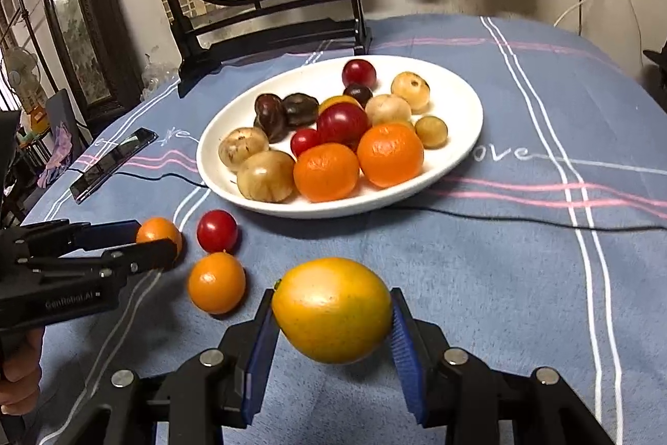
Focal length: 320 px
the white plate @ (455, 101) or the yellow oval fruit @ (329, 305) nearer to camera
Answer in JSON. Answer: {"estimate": "yellow oval fruit"}
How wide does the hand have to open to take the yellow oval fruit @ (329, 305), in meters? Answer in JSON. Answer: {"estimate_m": 0.037}
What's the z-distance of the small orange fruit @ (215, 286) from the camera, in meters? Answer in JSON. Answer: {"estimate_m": 0.166}
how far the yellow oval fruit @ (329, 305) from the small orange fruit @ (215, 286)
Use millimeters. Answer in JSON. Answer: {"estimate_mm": 98}
